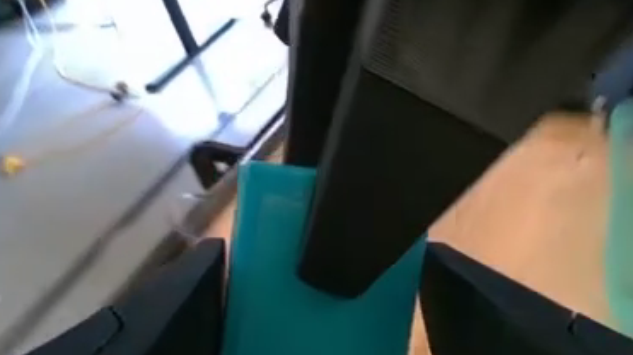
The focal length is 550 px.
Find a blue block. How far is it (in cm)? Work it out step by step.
Location: (316, 347)
Edges: (228, 315), (408, 336)
Size in pixels = √((408 − 228)² + (336 − 315)²) = 181 px
Physical size ≈ 3.3 cm
Depth = focal length × physical size / size in pixels = 550 × 3.3 / 181 = 10.0 cm
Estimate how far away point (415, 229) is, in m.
0.089
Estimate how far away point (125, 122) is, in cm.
284.1
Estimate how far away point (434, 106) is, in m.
0.081
